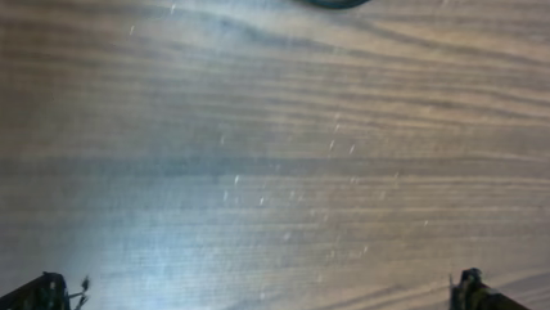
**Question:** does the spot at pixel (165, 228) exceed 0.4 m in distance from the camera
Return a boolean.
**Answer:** False

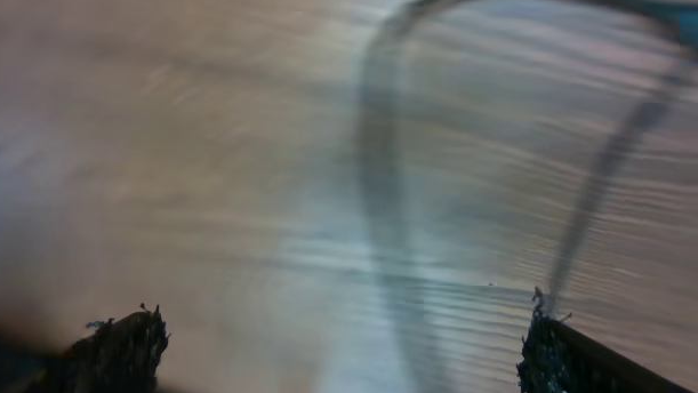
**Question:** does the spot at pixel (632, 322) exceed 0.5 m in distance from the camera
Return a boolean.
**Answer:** False

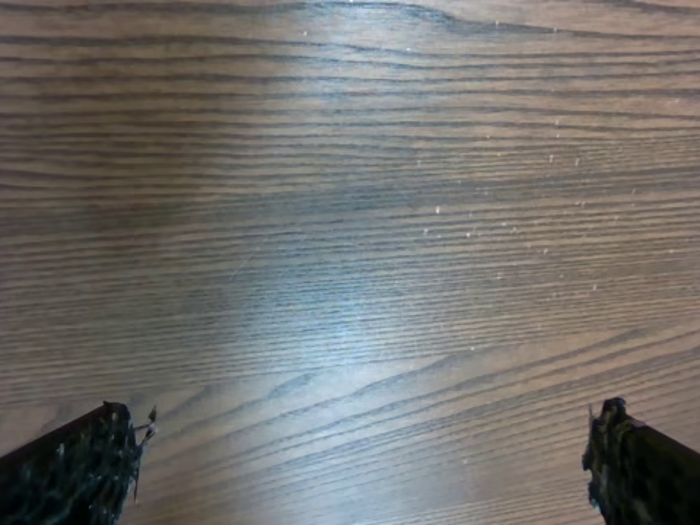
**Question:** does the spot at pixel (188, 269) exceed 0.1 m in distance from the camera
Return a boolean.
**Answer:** True

